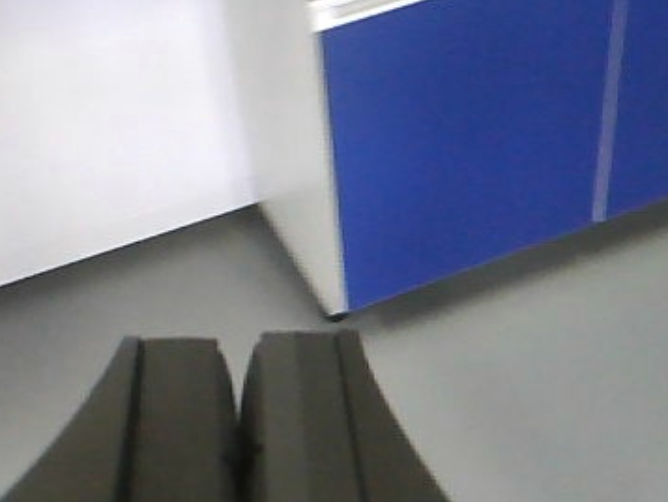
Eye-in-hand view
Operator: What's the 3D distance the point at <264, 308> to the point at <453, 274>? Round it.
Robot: ~1 foot
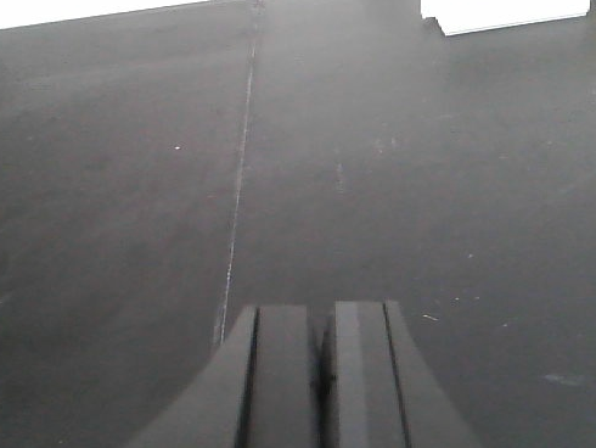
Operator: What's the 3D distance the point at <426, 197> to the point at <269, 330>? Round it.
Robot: ~1 foot
